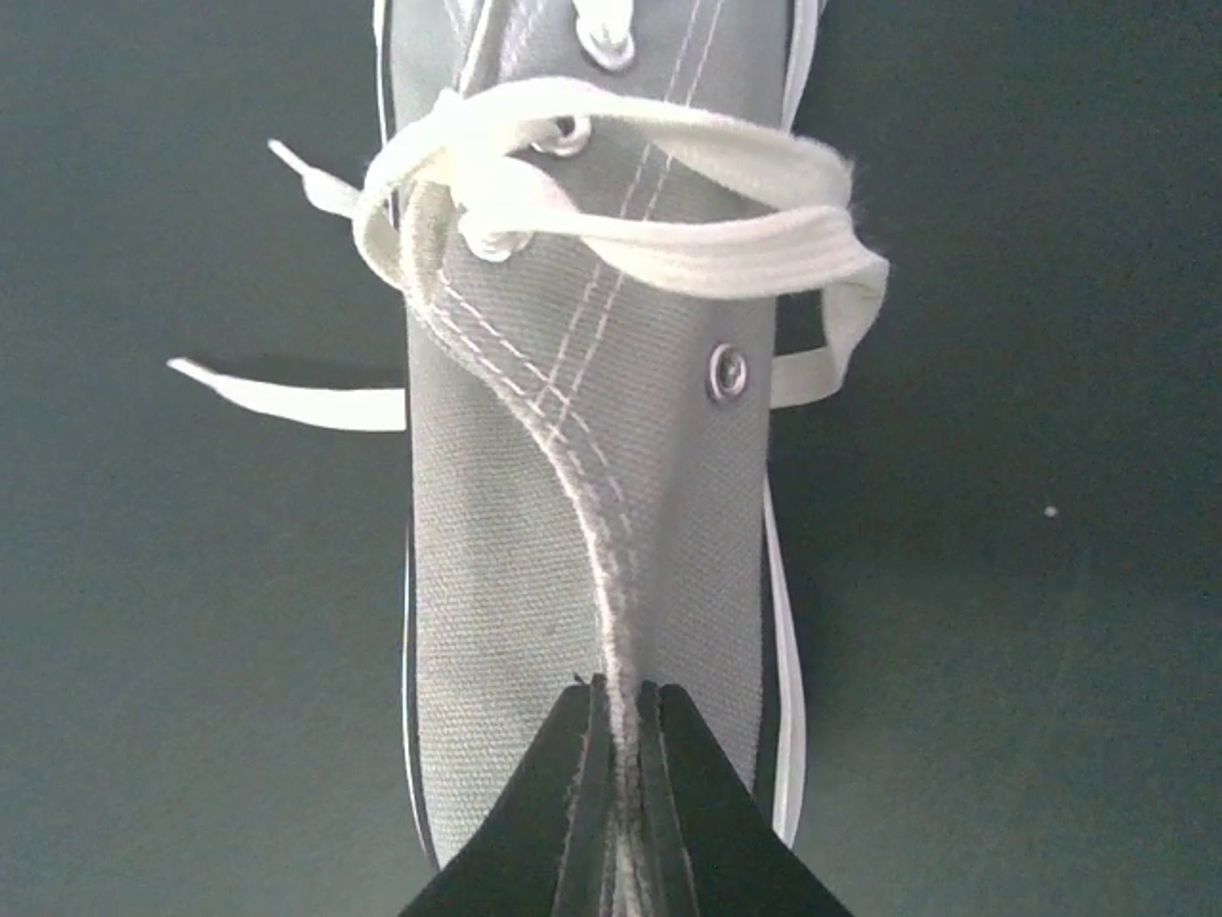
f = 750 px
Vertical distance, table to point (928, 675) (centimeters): 0
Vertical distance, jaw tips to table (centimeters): 6
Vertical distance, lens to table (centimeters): 15
